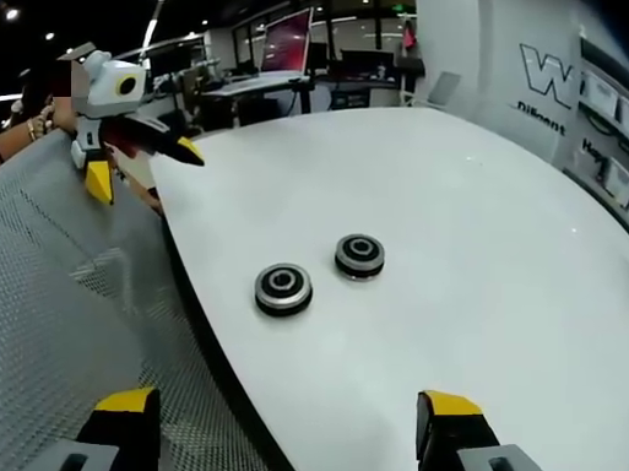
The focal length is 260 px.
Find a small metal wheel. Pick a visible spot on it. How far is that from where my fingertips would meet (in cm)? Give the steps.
Where the fingertips would meet: pixel (296, 383), depth ~ 12.5 cm
Small metal wheel: pixel (283, 291), depth ~ 18.6 cm
Forward = object depth - fingertip depth = 18.6 - 12.5 = 6.1 cm
Right of the fingertips ~ -0.8 cm
Down from the fingertips ~ -4.3 cm
Total distance = sqrt(forward**2 + right**2 + down**2) = sqrt(6.1**2 + (-0.8)**2 + (-4.3)**2) = 7.5 cm
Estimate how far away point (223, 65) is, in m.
3.543
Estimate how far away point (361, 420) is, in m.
0.134
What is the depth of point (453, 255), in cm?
22.7
